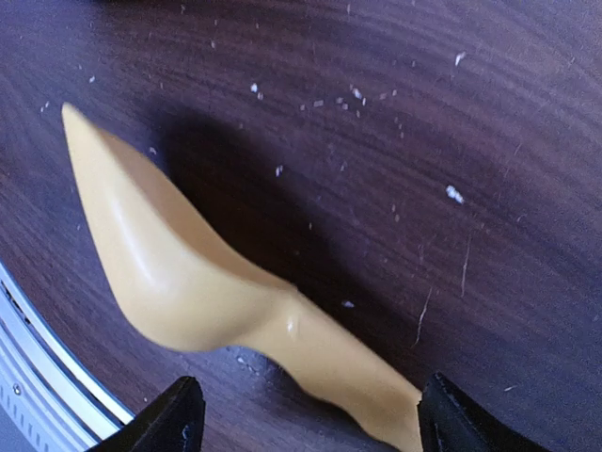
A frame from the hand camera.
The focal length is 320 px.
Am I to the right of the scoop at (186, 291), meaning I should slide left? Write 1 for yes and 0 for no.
1
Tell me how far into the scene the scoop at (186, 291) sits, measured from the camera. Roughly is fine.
0.09 m
